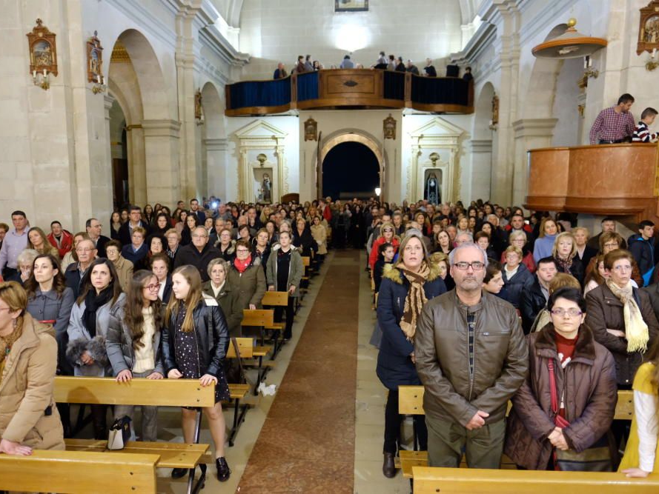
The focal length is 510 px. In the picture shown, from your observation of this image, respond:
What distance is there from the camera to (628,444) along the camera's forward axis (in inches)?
108

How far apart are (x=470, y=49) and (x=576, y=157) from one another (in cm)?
1257

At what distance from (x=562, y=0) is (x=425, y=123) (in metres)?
11.0

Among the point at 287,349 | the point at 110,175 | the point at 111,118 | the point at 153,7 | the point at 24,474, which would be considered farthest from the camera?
the point at 111,118

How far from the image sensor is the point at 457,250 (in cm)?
287

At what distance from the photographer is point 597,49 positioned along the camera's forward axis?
9.17m

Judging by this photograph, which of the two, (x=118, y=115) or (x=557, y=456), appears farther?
(x=118, y=115)

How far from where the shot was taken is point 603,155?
801 cm

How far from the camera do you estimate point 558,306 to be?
2.79m

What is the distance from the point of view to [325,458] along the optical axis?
14.0 feet

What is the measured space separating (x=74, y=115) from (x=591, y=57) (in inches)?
377

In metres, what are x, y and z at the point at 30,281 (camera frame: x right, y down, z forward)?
(-2.61, 0.30, 4.38)

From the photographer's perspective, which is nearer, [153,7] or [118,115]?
[153,7]

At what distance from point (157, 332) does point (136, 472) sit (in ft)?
4.28

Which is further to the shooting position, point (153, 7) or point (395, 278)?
point (153, 7)

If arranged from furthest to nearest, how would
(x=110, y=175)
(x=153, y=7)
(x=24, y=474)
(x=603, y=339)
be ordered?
(x=153, y=7) → (x=110, y=175) → (x=603, y=339) → (x=24, y=474)

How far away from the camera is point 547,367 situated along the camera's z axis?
112 inches

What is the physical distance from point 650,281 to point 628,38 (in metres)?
5.24

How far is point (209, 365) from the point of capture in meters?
3.93

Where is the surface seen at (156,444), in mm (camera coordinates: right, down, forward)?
(-1279, 1453, 3721)

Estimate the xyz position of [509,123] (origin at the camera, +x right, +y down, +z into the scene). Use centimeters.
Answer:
(515, -354, 1476)

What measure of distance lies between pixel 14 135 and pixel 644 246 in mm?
10192

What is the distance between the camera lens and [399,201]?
70.1ft
